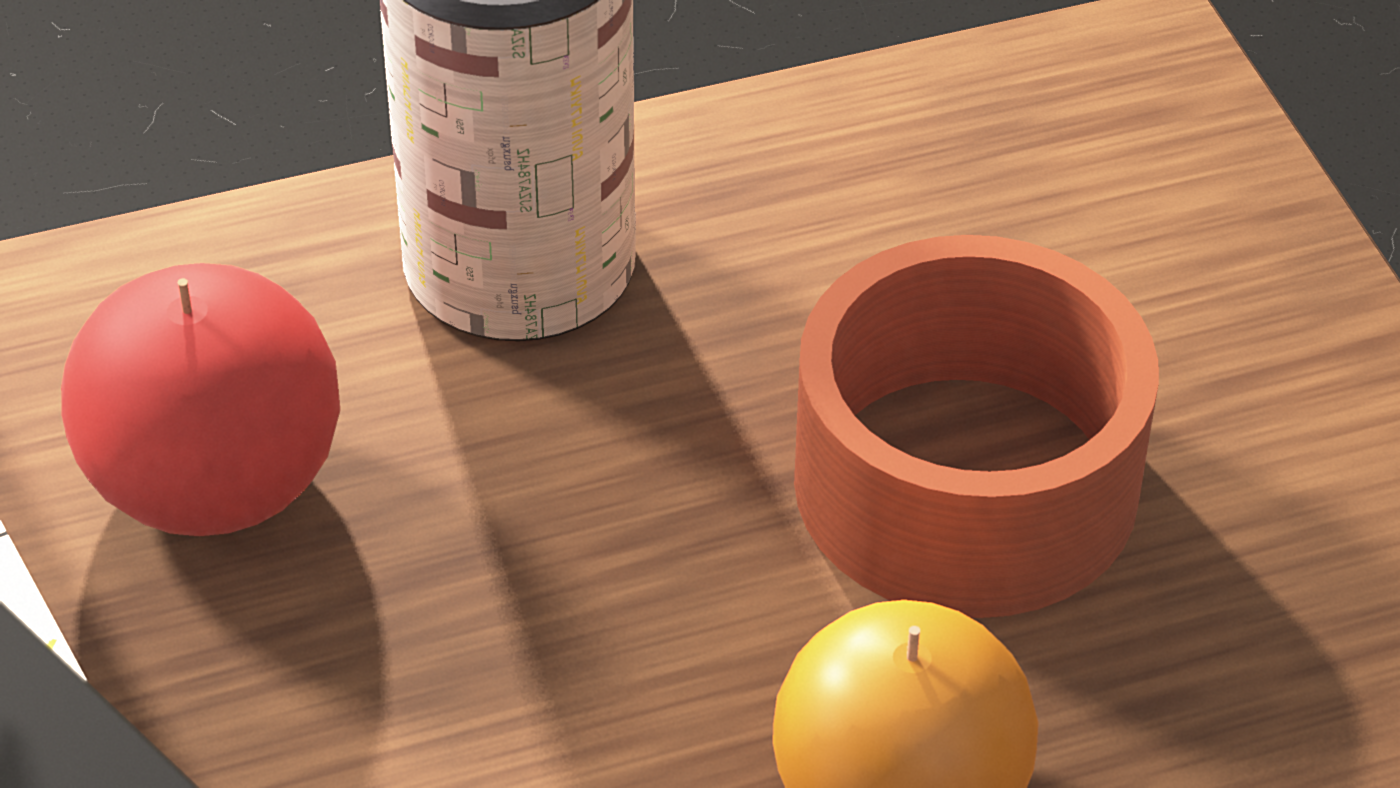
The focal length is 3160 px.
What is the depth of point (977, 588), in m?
0.807
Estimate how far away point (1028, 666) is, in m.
0.805
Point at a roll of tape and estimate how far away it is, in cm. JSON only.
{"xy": [988, 337], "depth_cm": 85.9}
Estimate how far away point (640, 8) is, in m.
2.034
